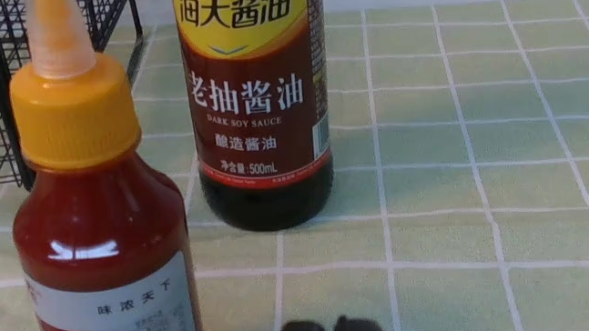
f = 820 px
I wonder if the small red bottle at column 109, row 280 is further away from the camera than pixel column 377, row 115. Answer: no
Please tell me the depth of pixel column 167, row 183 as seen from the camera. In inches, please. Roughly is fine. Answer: 10in
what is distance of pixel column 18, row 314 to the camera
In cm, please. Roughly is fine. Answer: 36cm
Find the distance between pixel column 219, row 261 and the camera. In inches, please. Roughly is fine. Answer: 15in
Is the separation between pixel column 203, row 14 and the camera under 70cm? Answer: yes
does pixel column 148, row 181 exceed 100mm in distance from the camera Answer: yes
